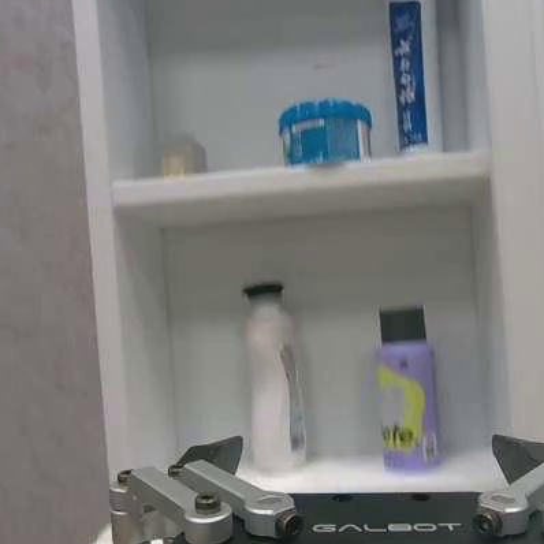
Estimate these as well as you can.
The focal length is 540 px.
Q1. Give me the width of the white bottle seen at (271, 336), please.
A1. 3.8 cm

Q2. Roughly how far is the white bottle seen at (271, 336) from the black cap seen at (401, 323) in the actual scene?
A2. 10.4 cm

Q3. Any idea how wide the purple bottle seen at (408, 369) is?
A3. 4.3 cm

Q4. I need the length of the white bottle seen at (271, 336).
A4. 15.2 cm

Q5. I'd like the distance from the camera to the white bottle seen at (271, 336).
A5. 42.9 cm

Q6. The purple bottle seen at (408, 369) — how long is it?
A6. 12.2 cm

